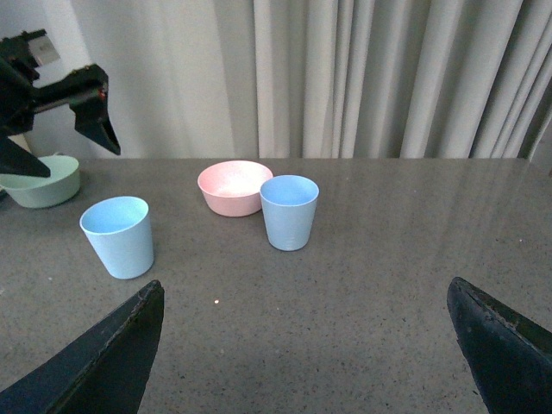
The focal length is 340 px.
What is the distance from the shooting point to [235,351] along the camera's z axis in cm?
34.1

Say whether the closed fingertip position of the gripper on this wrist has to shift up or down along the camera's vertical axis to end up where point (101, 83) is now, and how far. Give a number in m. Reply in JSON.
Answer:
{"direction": "up", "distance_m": 0.152}

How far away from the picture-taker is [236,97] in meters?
0.650

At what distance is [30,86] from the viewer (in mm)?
332

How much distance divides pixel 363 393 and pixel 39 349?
1.049 ft

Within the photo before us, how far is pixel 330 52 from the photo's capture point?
57.9 centimetres

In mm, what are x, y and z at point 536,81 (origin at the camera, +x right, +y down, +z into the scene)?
(467, -233, 610)

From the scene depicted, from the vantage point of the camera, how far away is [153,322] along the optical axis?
0.090 metres

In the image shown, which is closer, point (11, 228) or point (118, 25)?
point (11, 228)

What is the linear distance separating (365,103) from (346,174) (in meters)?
0.146

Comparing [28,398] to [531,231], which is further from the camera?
[531,231]

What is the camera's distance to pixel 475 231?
509mm

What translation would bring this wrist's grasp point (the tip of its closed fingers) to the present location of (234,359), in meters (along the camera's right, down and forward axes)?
(-0.049, 0.122, 0.234)

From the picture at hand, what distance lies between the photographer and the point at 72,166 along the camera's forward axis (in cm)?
61.8

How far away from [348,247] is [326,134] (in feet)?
0.944

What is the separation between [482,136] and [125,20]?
706 mm

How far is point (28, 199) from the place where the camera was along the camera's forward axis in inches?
21.59

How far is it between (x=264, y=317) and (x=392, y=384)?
14.1cm

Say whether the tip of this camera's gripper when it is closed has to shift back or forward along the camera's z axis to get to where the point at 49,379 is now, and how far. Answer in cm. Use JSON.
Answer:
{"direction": "back", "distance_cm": 3.8}

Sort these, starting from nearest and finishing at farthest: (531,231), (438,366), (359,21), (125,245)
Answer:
(438,366)
(125,245)
(531,231)
(359,21)

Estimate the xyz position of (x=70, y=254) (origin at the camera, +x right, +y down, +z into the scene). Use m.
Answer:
(-0.281, 0.059, 0.465)

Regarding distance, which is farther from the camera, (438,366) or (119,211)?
(119,211)

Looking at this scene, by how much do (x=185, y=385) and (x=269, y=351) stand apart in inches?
3.30

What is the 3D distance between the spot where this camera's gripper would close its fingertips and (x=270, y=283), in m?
0.326

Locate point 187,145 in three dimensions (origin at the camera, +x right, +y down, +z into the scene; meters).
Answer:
(-0.187, -0.139, 0.724)

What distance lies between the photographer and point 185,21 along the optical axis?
578mm

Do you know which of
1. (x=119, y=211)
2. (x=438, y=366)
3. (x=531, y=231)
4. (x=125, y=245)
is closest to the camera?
(x=438, y=366)
